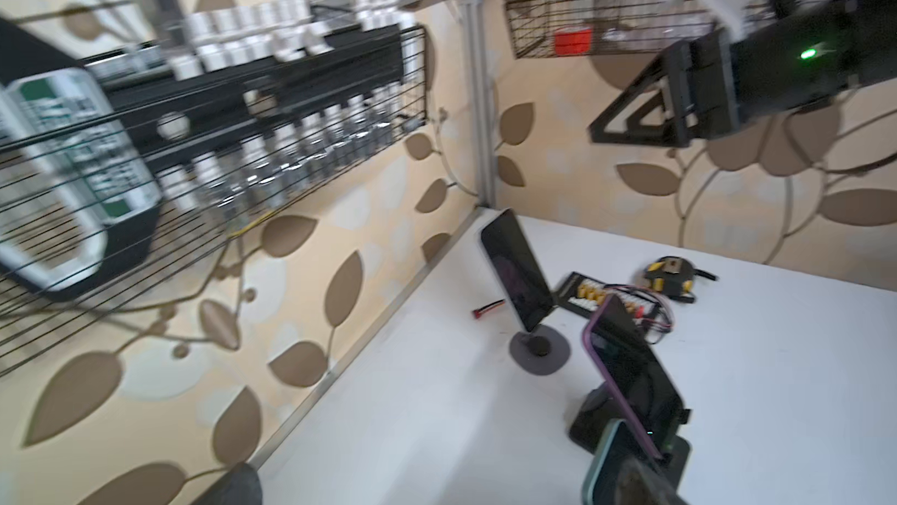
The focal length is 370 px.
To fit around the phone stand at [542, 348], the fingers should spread 7.0 centimeters.
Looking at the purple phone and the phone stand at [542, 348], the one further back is the phone stand.
